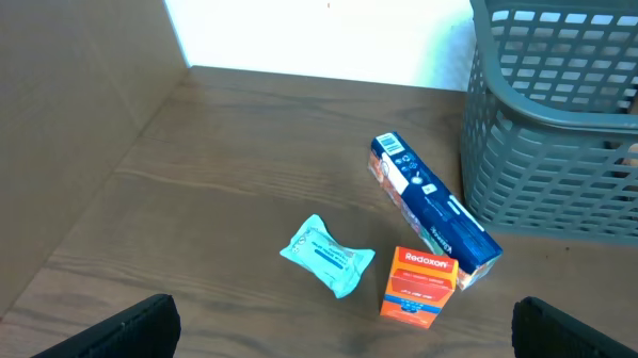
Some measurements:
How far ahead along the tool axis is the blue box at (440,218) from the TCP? Approximately 13.8 in
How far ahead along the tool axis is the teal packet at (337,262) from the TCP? Approximately 12.7 in
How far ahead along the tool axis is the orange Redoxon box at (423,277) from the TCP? Approximately 8.5 in
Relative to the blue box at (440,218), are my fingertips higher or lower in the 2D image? Lower
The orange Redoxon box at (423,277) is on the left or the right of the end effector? Right
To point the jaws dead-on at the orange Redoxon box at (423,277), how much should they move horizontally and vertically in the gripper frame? Right 3.3 in / down 6.6 in
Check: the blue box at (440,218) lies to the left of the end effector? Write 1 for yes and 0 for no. 0
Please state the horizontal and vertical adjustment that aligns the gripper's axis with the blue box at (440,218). Right 5.3 in / down 7.0 in
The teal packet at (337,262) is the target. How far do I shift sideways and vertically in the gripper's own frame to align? Left 0.3 in / down 9.1 in
